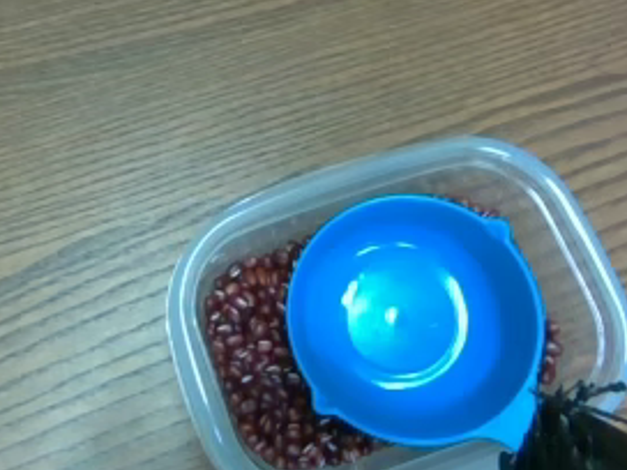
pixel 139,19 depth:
377 millimetres
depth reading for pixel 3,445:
318 millimetres
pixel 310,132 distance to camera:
376 millimetres
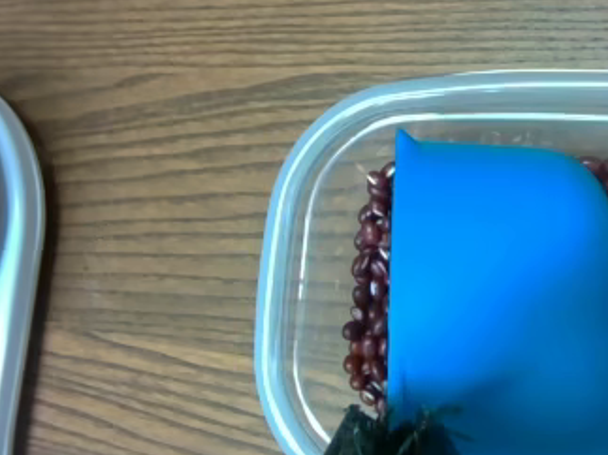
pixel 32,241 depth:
297 millimetres
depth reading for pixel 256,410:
255 millimetres
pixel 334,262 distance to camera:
191 millimetres
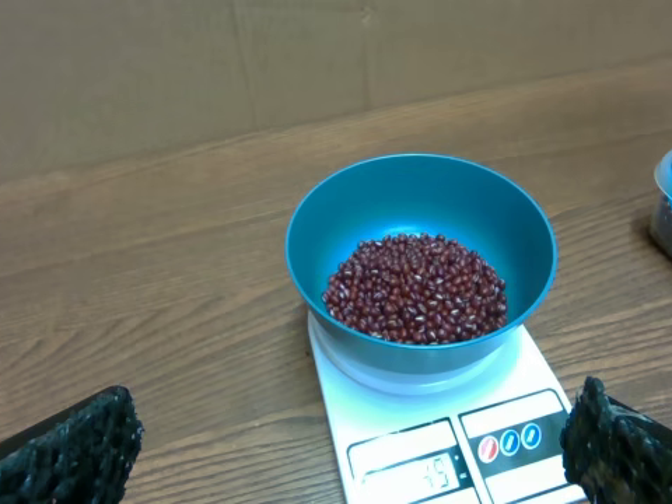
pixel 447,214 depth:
357 millimetres
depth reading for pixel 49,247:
463 millimetres
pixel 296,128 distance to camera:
584 millimetres
